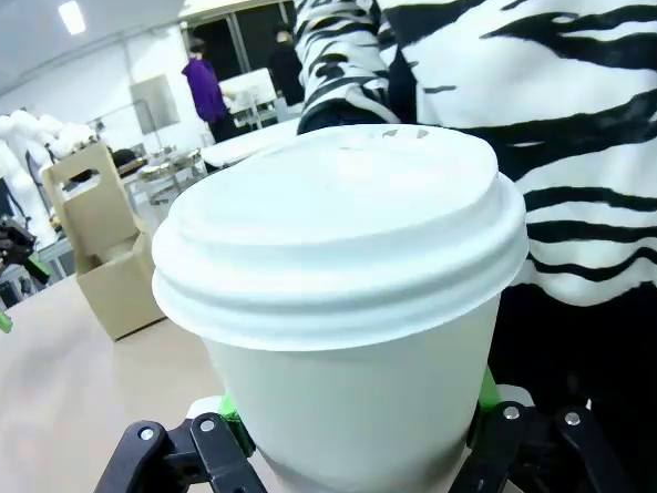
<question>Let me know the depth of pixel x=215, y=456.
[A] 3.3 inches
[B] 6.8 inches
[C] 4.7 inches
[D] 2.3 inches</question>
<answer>[A]</answer>
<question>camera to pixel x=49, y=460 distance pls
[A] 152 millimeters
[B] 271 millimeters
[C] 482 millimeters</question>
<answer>[B]</answer>
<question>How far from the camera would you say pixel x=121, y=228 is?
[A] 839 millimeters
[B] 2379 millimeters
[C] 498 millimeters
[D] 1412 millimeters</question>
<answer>[C]</answer>
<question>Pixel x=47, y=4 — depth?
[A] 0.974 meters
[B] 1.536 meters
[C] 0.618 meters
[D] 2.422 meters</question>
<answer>[D]</answer>
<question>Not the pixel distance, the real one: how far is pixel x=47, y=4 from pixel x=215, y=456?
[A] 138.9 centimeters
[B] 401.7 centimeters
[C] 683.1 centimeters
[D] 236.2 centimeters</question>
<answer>[B]</answer>
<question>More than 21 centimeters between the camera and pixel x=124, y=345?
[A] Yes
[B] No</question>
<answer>[A]</answer>
